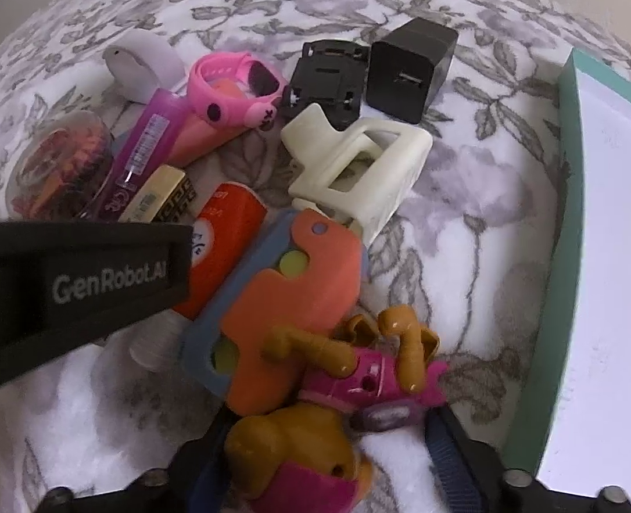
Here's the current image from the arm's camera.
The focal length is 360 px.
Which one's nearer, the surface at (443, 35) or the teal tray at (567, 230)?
The teal tray at (567, 230)
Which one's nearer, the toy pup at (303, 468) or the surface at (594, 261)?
The toy pup at (303, 468)
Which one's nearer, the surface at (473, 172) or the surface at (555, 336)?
The surface at (555, 336)
